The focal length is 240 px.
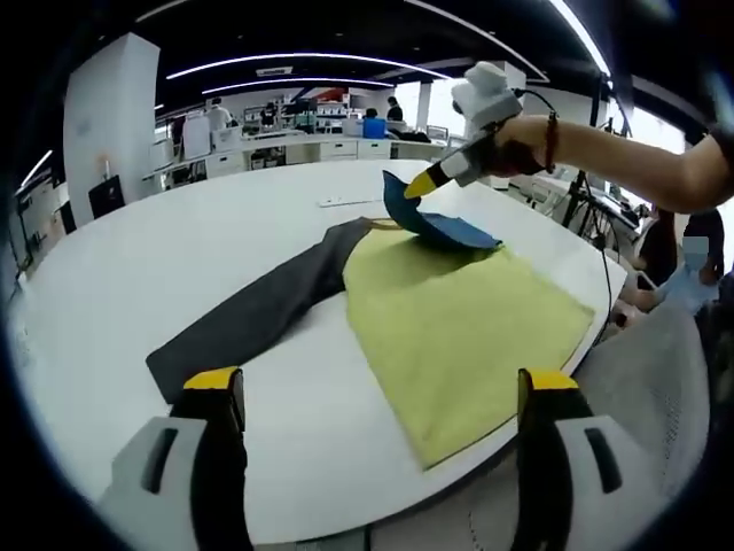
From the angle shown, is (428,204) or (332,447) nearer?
(332,447)

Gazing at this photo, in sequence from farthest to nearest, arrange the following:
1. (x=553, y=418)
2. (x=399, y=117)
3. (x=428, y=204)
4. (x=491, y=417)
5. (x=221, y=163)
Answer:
1. (x=399, y=117)
2. (x=221, y=163)
3. (x=428, y=204)
4. (x=491, y=417)
5. (x=553, y=418)

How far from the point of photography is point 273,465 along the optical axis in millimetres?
134

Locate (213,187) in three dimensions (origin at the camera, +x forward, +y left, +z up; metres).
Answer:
(0.730, 0.624, 0.317)

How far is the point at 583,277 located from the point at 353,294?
0.49 meters

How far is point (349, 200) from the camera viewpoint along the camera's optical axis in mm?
609

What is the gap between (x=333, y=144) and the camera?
220.0 centimetres

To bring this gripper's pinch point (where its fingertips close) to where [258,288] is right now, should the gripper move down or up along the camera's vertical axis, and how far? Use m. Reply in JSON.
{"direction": "up", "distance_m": 0.026}

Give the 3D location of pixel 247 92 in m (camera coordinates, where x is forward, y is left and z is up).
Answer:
(4.578, 3.597, 4.914)

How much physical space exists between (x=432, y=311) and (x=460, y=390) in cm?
11.2

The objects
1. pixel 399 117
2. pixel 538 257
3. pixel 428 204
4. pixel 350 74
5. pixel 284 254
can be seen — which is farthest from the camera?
pixel 350 74

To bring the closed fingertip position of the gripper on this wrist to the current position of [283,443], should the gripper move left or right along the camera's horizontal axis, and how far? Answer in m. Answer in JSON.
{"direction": "left", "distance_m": 0.075}

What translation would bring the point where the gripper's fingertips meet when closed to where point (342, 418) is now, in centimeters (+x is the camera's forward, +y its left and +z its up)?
(5.6, 2.8, -7.7)

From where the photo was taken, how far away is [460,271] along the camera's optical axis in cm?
36.9

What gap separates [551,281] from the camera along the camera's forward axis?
14.62 inches

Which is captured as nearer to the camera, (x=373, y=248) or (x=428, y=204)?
(x=373, y=248)

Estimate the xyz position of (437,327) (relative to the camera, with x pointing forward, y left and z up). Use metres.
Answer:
(0.276, -0.071, -0.067)

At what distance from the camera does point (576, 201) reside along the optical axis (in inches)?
29.60

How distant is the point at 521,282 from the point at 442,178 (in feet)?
0.77

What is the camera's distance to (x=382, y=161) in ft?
3.71

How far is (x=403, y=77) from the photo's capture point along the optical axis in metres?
5.51

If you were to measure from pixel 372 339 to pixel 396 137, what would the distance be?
2.89 metres

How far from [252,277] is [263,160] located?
4.79 m

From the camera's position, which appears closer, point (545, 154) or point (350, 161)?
point (545, 154)

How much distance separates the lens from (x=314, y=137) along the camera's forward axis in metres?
2.53

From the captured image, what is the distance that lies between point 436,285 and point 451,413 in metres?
0.19

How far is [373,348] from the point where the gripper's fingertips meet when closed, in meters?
0.13
